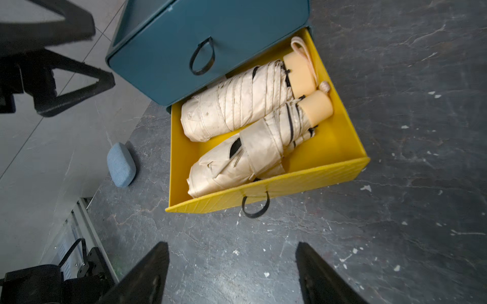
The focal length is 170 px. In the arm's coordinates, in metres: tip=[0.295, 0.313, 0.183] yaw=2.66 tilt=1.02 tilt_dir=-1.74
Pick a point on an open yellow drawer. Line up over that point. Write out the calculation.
Open yellow drawer: at (289, 181)
Where the gripper would land: (292, 249)
Gap right in the image ≈ 0.026 m
Gap up in the image ≈ 0.047 m
Image right, in the arm's axes = (cos(yaw), sin(yaw)) = (cos(2.66), sin(2.66)) = (-0.886, 0.463)
Image up, in the arm's axes = (-sin(yaw), cos(yaw)) = (-0.463, -0.886)
Move = gap right × image right + gap up × image up = 0.026 × (-0.886, 0.463) + 0.047 × (-0.463, -0.886) = (-0.045, -0.030) m
New position = tip + move = (0.295, 0.313) + (-0.045, -0.030) = (0.250, 0.283) m
Distance to move = √((-0.045)² + (-0.030)²) = 0.054 m
Lined up before the move (within 0.02 m)? 0.054 ≥ 0.02, so no
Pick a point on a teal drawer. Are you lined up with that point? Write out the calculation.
Teal drawer: at (158, 60)
Where the gripper would land: (292, 249)
Gap right in the image ≈ -0.072 m
Gap up in the image ≈ 0.154 m
Image right, in the arm's axes = (cos(yaw), sin(yaw)) = (cos(2.66), sin(2.66)) = (-0.886, 0.463)
Image up, in the arm's axes = (-sin(yaw), cos(yaw)) = (-0.463, -0.886)
Move = gap right × image right + gap up × image up = -0.072 × (-0.886, 0.463) + 0.154 × (-0.463, -0.886) = (-0.008, -0.170) m
New position = tip + move = (0.295, 0.313) + (-0.008, -0.170) = (0.287, 0.143) m
Distance to move = √((-0.008)² + (-0.170)²) = 0.170 m
Lined up (within 0.02 m)? 0.170 ≥ 0.02, so no
